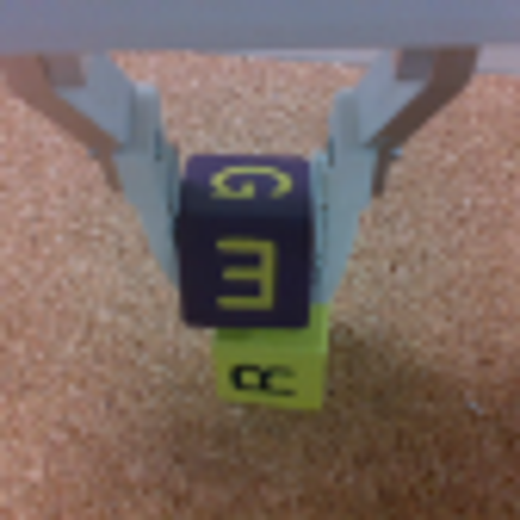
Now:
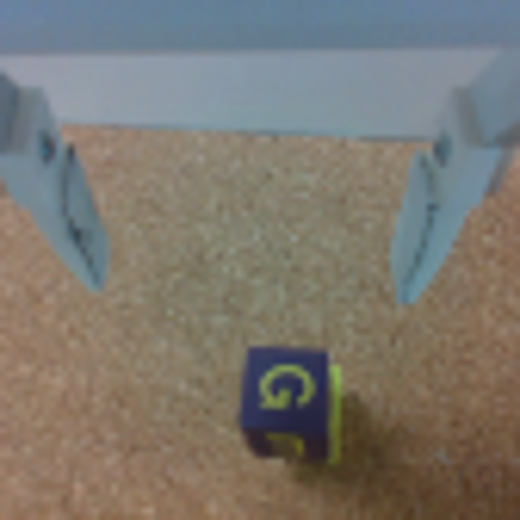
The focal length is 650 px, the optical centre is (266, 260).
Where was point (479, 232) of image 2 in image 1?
[497, 157]
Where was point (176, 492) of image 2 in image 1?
[82, 447]
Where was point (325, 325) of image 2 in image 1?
hidden
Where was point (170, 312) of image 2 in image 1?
[96, 229]
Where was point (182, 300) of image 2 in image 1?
[114, 216]
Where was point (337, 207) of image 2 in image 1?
[319, 128]
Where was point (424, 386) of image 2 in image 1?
[440, 318]
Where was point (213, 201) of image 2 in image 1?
[163, 118]
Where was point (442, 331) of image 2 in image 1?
[459, 256]
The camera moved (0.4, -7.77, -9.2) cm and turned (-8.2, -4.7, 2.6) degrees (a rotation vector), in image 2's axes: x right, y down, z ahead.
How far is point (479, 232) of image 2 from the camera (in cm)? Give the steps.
Match in image 1: (497, 157)
Lens distortion: small
Without the rotation = (497, 157) rotated by (8.2, 4.7, -2.6) degrees = (561, 41)
Shift in y = 41 - 232 = -191 px
Pixels from centre = 41 - 260 = -219 px
Depth = (focal length * move down - pixels from centre * move ahead) / shift = (650 * (-7.77) - (-219) * (-9.2)) / (-191) = (-5050.5 - 2014.8) / (-191) = -7065.3 / (-191) = 37.0 cm
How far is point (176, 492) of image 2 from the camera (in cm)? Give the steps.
Match in image 1: (82, 447)
Lens distortion: small
Without the rotation = (82, 447) rotated by (8.2, 4.7, -2.6) degrees = (149, 354)
Shift in y = 354 - 492 = -138 px
Pixels from centre = 354 - 260 = 94 px
Depth = (focal length * move down - pixels from centre * move ahead) / shift = (650 * (-7.77) - 94 * (-9.2)) / (-138) = (-5050.5 - (-864.8)) / (-138) = -4185.7 / (-138) = 30.3 cm
